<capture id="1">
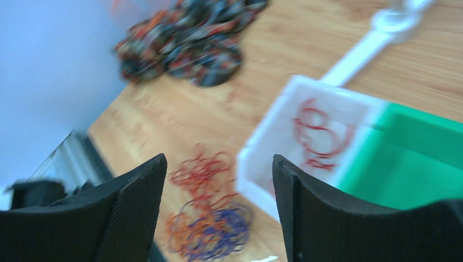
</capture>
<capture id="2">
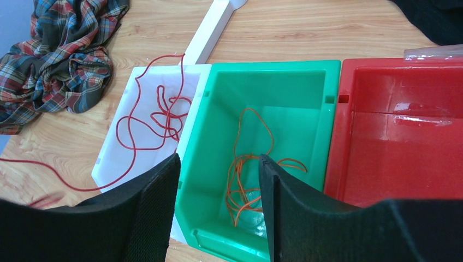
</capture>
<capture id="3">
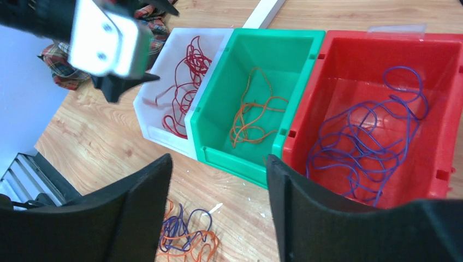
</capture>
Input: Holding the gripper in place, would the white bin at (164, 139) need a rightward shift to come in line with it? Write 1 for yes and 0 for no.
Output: 1
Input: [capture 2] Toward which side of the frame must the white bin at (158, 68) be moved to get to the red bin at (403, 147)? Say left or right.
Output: Right
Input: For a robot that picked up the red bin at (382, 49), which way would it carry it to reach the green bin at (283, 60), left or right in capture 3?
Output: Left
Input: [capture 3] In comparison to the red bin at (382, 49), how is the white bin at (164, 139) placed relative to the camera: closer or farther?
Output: Farther
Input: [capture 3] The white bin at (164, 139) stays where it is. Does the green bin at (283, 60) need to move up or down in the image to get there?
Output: Down
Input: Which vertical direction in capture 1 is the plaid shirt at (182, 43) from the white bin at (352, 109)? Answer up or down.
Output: Up
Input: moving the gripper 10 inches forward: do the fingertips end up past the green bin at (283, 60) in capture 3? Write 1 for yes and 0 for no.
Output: 1
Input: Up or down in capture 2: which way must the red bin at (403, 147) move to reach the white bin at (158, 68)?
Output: Up
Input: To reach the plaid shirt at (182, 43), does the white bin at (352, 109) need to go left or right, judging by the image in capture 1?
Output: Left
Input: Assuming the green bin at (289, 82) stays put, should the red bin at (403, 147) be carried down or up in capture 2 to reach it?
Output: Up
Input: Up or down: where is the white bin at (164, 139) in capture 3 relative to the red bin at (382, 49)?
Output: Down
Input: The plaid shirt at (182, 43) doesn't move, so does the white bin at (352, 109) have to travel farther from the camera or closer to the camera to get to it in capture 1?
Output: Farther
